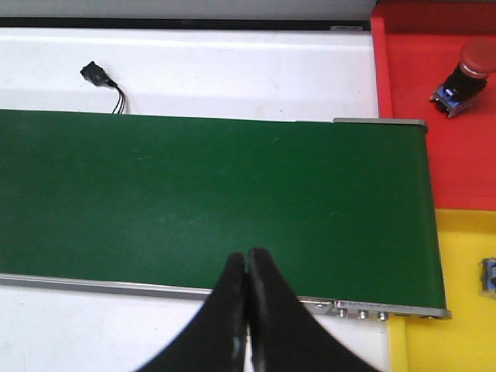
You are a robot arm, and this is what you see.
**Question:** Would moving the gripper left take it away from the yellow tray at (459, 344)?
A) No
B) Yes
**Answer:** B

**Question:** right or left: gripper position relative to the red button in the photo?
A) left
B) right
**Answer:** A

**Question:** With the gripper fixed, is moving the red tray at (421, 36) to the right what it would take to align them?
A) Yes
B) No
**Answer:** B

**Question:** Against the yellow tray at (459, 344), is the red tray at (421, 36) down or up in the picture?
A) down
B) up
**Answer:** B

**Question:** With the red button as the fixed target, is the yellow tray at (459, 344) moved down or up in the image?
A) down
B) up
**Answer:** B

